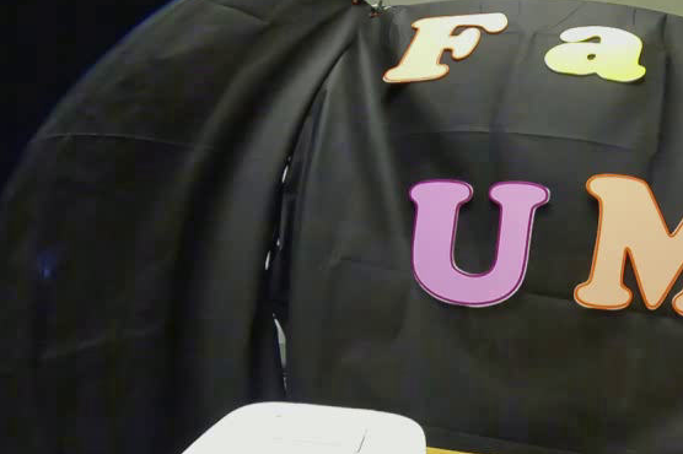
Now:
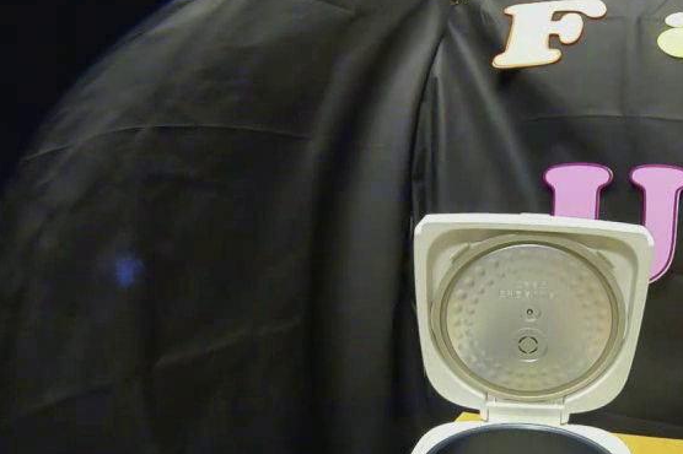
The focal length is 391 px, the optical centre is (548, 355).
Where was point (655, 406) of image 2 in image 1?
[506, 426]
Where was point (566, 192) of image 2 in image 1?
[428, 208]
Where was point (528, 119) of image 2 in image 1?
[403, 134]
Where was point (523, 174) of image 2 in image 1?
[391, 189]
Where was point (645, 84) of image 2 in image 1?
[521, 100]
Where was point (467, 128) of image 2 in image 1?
[344, 141]
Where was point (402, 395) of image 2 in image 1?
hidden
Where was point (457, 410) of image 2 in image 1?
hidden
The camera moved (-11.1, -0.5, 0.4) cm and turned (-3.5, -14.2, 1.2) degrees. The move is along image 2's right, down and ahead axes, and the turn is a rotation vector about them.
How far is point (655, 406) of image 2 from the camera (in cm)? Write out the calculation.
Match in image 1: (506, 426)
Lens distortion: too large to triangulate
Depth ≈ 79.0 cm
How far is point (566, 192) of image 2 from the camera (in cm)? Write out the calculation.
Match in image 1: (428, 208)
Lens distortion: too large to triangulate
Depth ≈ 72.6 cm
